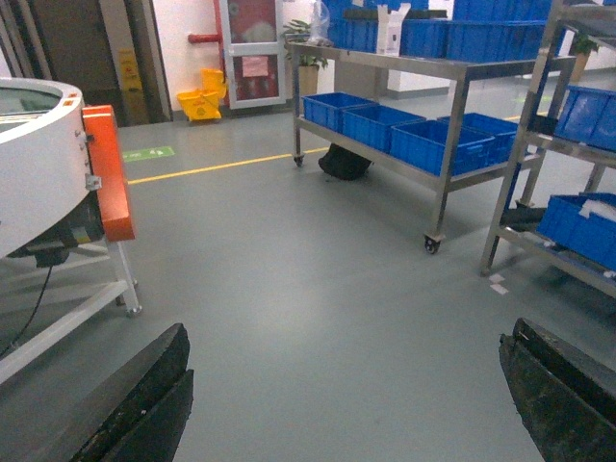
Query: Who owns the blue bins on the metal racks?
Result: Can't tell from the photo
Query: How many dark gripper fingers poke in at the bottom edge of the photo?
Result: Two
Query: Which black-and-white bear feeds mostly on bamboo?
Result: The giant panda
Query: Pick the farther one: the spot at x=379, y=142 or the spot at x=599, y=115.
Result: The spot at x=379, y=142
Query: Given 3 metres, is the spot at x=494, y=268 nearer the camera than that? Return a boolean.
Result: True
Query: In this picture, how far from the camera is the shelf near x=519, y=145? A rough figure will do.
Result: 1.5 metres
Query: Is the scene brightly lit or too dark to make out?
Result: It is brightly lit, and the room is easy to make out.
Query: Quick one: depth of the spot at x=503, y=298? A rough figure will do.
Result: 1.7 metres
